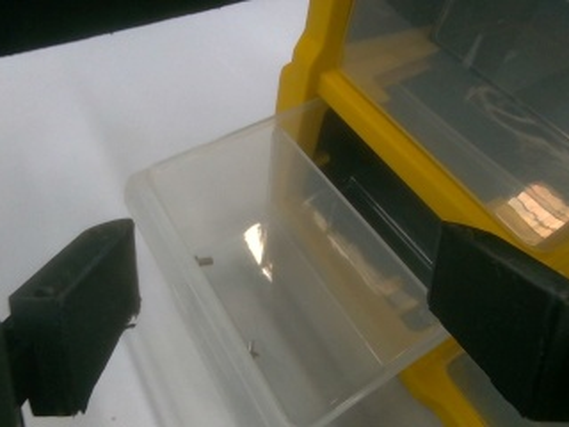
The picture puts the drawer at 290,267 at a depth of 25.5 cm.
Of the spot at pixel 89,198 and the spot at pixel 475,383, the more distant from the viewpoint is the spot at pixel 89,198.
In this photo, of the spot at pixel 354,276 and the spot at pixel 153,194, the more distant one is the spot at pixel 354,276.
